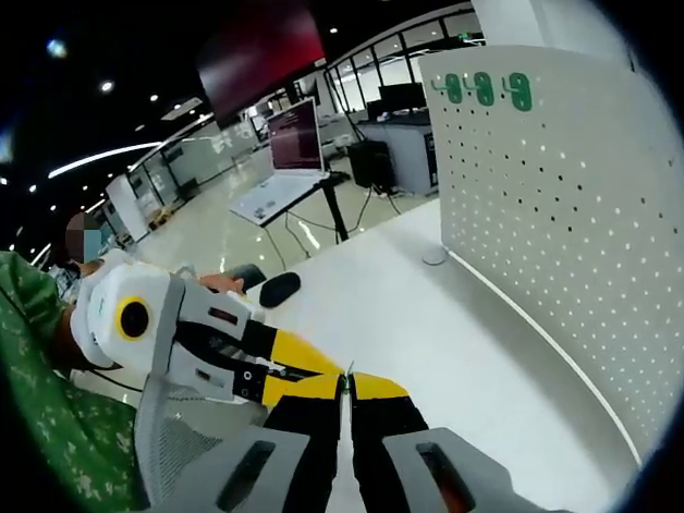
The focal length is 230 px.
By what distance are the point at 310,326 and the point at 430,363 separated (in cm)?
21.4

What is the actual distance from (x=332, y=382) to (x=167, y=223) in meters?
7.438

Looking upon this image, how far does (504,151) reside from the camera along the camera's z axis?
20.6 cm

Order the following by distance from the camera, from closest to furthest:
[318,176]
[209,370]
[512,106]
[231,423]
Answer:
[209,370]
[512,106]
[231,423]
[318,176]

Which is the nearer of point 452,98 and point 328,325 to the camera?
point 452,98

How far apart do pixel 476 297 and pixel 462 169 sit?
0.211m

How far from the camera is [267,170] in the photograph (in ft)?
12.033

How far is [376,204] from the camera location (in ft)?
7.840

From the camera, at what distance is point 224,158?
5.432m

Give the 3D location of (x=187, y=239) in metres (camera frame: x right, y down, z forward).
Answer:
(-2.862, -0.354, 3.581)

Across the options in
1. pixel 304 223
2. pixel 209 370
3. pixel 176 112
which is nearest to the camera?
pixel 209 370

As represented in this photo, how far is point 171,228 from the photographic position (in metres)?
4.758

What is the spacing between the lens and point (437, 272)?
40.8cm

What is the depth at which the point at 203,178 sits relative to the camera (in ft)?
17.983

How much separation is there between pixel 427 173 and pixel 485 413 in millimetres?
2192

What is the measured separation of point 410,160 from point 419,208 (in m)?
1.808

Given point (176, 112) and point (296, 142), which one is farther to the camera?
point (176, 112)

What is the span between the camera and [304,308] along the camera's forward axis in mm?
431

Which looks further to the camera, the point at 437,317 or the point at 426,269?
the point at 426,269

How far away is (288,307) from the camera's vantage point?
1.459 ft

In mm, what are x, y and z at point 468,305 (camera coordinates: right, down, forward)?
(209, 79, 332)

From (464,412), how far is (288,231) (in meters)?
2.498

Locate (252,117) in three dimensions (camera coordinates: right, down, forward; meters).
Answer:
(-2.357, -3.684, 4.907)
